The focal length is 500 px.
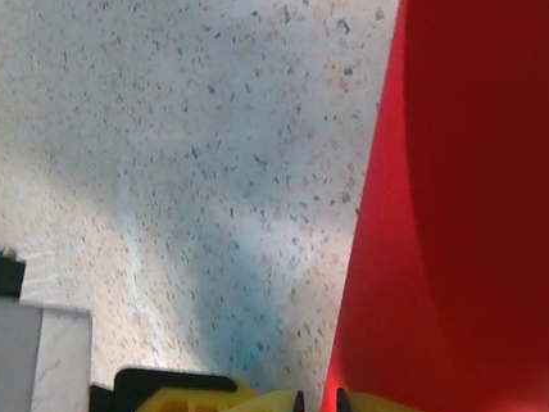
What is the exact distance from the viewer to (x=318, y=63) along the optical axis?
0.433ft

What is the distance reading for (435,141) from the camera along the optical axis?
99mm

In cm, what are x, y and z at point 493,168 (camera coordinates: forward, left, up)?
(9.0, -4.0, 0.7)

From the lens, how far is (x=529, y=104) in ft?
0.27

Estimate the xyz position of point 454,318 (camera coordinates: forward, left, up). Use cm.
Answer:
(10.2, -3.8, -2.4)

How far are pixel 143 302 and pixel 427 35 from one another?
20.2 cm

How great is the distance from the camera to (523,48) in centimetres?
8.2

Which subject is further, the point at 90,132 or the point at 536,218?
the point at 90,132

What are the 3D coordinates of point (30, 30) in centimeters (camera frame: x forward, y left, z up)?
(32.2, 14.8, 10.7)

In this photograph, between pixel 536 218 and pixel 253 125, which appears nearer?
pixel 536 218

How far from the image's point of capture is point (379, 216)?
0.12 meters

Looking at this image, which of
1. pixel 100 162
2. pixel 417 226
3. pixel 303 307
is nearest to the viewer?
pixel 417 226

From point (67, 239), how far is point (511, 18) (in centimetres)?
31.7

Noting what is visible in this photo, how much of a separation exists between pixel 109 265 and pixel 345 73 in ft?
0.67

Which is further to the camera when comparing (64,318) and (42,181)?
(42,181)

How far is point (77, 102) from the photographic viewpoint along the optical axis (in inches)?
10.96

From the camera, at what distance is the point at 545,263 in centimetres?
8.5

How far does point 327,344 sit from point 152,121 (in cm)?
12.0

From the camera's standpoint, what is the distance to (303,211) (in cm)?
14.6

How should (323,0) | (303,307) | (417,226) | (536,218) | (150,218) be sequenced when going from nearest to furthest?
1. (536,218)
2. (417,226)
3. (323,0)
4. (303,307)
5. (150,218)

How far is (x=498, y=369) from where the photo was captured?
0.317ft

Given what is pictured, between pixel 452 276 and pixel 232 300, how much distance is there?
10.3cm

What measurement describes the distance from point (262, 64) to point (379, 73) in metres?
0.04
